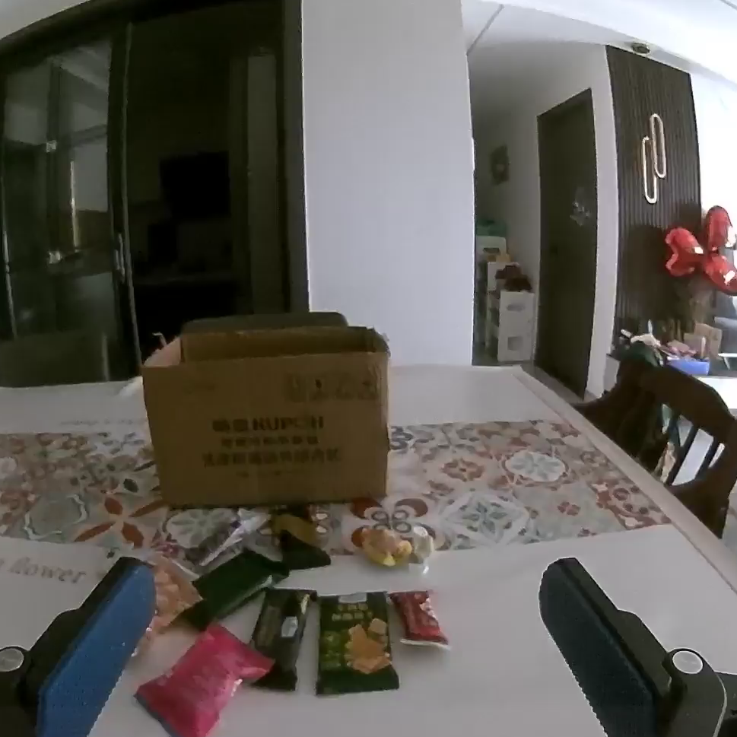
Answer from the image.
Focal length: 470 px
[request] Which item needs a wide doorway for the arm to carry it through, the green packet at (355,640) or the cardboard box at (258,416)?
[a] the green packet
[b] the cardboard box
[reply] [b]
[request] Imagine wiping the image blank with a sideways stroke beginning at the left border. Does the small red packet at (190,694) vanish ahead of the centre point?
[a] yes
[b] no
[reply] [a]
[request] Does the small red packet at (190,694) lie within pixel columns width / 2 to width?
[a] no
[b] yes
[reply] [a]
